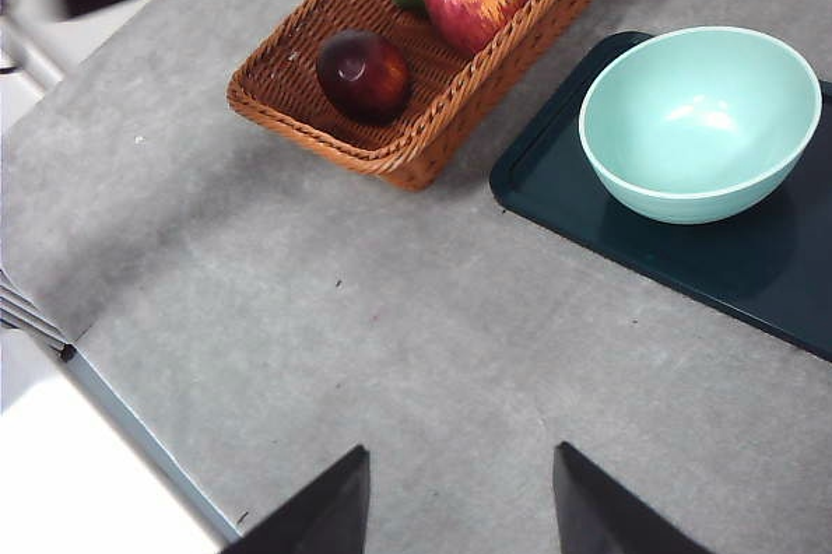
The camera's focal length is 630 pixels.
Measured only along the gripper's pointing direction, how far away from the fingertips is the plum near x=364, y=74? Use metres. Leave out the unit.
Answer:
0.37
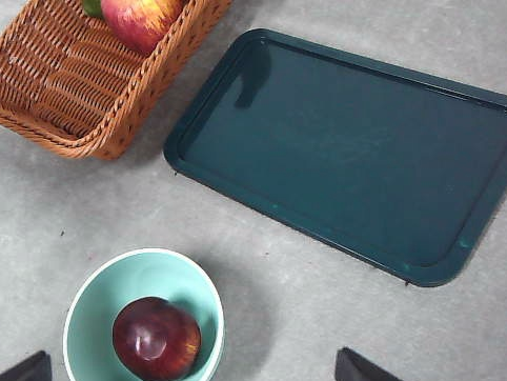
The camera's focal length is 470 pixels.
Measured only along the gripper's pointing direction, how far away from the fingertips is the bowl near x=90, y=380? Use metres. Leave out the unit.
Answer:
0.19
